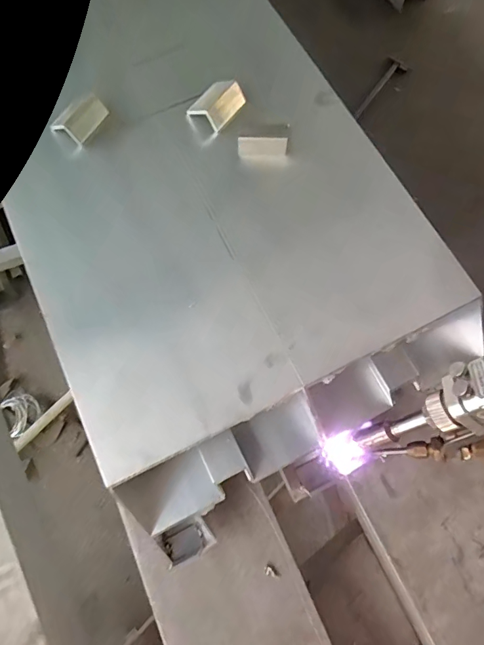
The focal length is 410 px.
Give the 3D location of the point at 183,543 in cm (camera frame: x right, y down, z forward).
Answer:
(-4.7, 17.7, 32.5)

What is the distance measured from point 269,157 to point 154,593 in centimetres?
37.2

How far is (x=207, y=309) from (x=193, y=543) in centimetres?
19.0

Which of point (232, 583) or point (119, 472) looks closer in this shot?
point (119, 472)

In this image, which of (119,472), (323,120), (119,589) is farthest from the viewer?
(119,589)

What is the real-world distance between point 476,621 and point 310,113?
0.441 m

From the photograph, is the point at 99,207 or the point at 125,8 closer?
the point at 99,207

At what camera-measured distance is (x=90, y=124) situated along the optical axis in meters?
0.356

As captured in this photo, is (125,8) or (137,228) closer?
(137,228)

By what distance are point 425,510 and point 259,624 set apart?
166 millimetres

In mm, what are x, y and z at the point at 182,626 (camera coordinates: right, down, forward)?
(-48, 244, 325)

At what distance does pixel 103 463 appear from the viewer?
0.905ft

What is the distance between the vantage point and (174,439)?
0.283m

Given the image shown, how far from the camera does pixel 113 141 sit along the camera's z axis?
0.355m

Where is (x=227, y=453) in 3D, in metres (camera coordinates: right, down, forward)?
(-0.011, 0.098, 0.305)

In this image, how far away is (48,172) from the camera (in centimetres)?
34.4

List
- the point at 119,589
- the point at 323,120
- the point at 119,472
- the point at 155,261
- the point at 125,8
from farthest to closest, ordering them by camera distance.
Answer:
the point at 119,589 > the point at 125,8 > the point at 323,120 > the point at 155,261 > the point at 119,472

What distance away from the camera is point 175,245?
1.056 ft

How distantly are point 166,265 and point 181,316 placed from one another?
0.044 m

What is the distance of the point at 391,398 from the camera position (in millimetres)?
322

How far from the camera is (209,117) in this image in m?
0.347

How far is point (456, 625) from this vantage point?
0.322 metres

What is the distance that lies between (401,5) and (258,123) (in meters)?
1.628
